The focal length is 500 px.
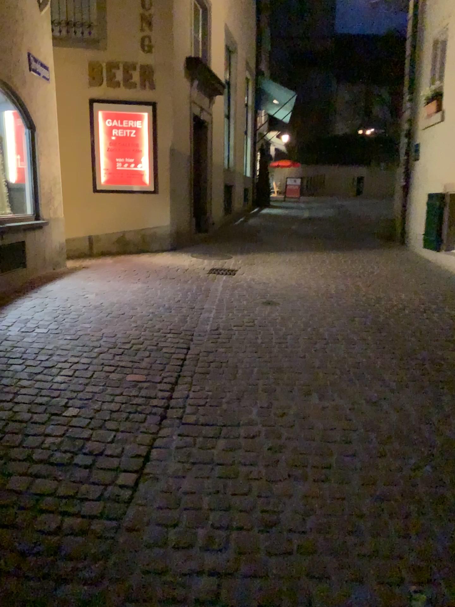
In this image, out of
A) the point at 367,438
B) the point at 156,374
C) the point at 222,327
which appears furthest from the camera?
the point at 222,327

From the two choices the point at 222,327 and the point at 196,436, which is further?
the point at 222,327

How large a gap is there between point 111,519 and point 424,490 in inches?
50.4

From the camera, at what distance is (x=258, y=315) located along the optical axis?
4703 mm

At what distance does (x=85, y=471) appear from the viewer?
220 centimetres

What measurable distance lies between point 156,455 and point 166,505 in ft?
1.22

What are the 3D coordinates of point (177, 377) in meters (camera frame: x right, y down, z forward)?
(-0.32, 0.52, 3.27)

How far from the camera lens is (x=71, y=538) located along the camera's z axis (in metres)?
1.81

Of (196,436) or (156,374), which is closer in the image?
(196,436)

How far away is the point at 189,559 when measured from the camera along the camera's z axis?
173 centimetres

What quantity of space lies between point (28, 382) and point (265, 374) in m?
1.49

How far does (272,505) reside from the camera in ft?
6.62

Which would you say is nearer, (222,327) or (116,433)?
(116,433)

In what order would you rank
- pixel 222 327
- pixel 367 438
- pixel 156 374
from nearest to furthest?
pixel 367 438
pixel 156 374
pixel 222 327

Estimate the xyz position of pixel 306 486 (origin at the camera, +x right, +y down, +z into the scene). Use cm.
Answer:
(34, 81, 214)

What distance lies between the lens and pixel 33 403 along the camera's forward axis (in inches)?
109

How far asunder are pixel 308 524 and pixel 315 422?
0.82m

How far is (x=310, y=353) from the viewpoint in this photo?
12.2 ft

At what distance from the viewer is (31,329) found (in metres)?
3.95

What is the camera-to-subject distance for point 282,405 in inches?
114

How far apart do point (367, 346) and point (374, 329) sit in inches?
17.1

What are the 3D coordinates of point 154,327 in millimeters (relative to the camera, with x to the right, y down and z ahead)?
(-607, 254, 4203)

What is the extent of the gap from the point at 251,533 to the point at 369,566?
1.40ft
